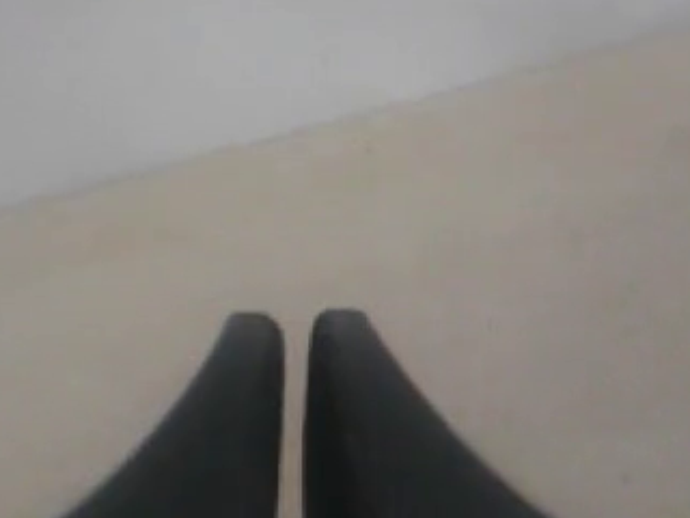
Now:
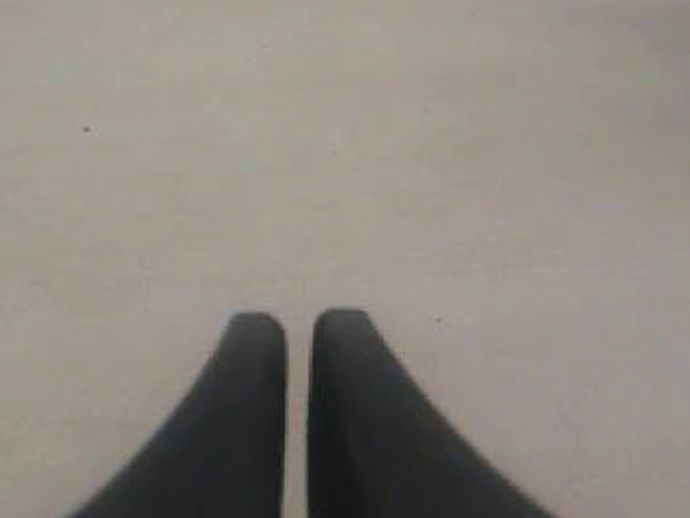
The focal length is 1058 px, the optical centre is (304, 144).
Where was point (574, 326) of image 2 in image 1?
out of view
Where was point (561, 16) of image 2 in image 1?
[685, 141]
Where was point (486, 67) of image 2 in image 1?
[619, 210]
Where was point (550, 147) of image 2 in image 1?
out of view
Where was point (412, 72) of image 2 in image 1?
[548, 228]
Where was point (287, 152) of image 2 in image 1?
[442, 333]
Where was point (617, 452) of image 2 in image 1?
out of view
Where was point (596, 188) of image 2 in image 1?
out of view
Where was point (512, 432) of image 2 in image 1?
out of view
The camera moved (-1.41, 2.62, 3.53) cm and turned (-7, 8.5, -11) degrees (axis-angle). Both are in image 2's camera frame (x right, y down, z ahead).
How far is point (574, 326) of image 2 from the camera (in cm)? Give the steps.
In image 1: out of view, so can't triangulate
Depth ≈ 36.8 cm
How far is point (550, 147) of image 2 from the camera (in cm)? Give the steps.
In image 1: out of view, so can't triangulate
Depth ≈ 46.5 cm
